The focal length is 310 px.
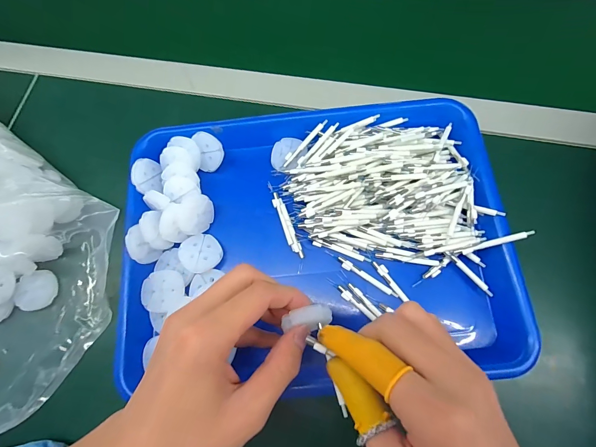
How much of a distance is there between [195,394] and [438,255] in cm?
21.9

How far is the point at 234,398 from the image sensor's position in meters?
0.177

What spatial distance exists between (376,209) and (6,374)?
0.360 metres

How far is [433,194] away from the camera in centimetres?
27.1

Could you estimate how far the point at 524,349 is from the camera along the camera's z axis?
24.0 cm

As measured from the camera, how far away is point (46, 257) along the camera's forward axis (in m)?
0.296

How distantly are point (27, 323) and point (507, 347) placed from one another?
0.421 m

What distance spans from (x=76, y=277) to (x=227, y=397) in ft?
0.703

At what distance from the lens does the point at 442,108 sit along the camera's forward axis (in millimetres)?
298

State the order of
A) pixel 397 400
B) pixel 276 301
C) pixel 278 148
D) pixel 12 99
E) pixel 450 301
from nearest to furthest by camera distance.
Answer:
pixel 397 400 → pixel 276 301 → pixel 450 301 → pixel 278 148 → pixel 12 99

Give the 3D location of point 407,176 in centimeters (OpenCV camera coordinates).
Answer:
(9.6, -4.2, 27.6)

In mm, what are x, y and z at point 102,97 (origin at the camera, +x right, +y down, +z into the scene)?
(-253, -164, 408)

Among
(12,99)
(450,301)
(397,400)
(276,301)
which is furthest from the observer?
(12,99)

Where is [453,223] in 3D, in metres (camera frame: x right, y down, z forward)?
(0.134, 0.000, 0.269)

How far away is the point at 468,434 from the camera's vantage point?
134mm

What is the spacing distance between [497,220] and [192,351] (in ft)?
0.847

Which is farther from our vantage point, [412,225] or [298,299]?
[412,225]

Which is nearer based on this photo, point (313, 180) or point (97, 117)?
point (313, 180)

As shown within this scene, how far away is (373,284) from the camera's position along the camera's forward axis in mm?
274

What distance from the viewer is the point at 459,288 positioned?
272 millimetres

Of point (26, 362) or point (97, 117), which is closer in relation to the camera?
point (26, 362)

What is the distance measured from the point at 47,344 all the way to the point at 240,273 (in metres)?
0.218

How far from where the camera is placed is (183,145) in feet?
0.986
